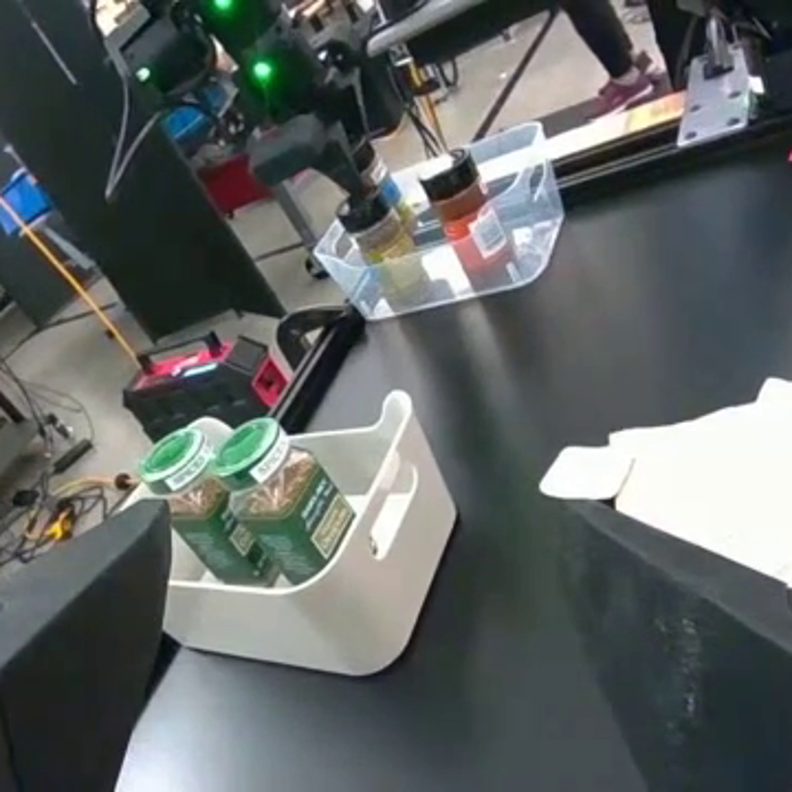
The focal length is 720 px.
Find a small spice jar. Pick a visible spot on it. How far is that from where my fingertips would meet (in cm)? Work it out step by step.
Where the fingertips would meet: pixel (367, 527), depth ≈ 11.0 cm
Small spice jar: pixel (454, 185), depth ≈ 55.7 cm
Ahead = object depth - fingertip depth = 55.7 - 11.0 = 44.7 cm
Right of the fingertips ≈ 11.0 cm
Down from the fingertips ≈ -18.9 cm
Distance = √(ahead² + right² + down²) = √(44.7² + 11.0² + (-18.9)²) = 49.8 cm
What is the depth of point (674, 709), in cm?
7.7
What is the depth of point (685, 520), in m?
0.326
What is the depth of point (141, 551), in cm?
9.1
